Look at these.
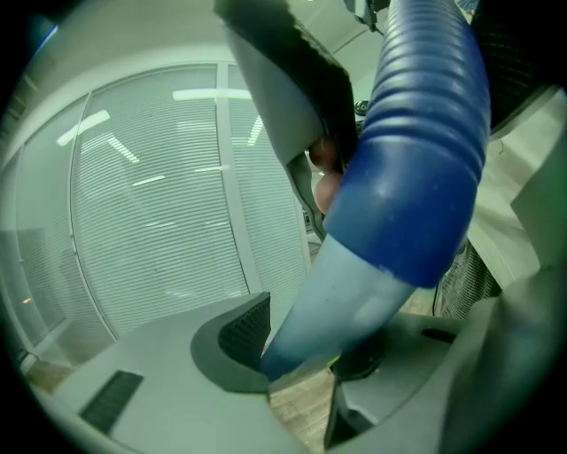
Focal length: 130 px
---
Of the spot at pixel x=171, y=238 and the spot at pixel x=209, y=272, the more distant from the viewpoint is the spot at pixel x=209, y=272.
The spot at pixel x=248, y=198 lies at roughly 0.884 m from the camera.
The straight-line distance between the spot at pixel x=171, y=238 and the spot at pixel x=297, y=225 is 0.894 m.
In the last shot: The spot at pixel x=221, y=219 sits 0.806 m from the camera.
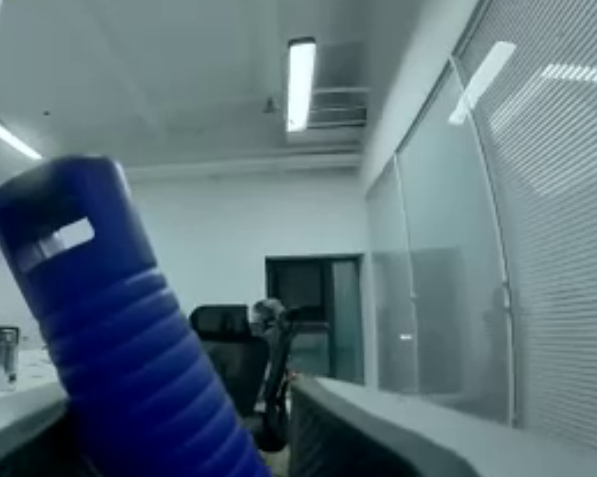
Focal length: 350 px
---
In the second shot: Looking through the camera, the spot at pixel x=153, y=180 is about 4.436 m away.
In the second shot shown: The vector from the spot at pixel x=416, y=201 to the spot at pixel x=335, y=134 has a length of 2.066 m.
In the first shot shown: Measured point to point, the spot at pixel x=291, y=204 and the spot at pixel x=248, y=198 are 0.335 m apart.
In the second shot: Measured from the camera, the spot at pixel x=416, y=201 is 2.416 m away.
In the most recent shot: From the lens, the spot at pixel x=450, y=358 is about 2.104 m away.
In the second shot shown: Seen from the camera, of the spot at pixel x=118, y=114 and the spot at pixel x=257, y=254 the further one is the spot at pixel x=257, y=254.
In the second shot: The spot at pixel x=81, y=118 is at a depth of 3.090 m.
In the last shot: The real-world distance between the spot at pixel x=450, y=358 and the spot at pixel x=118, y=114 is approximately 3.678 m.
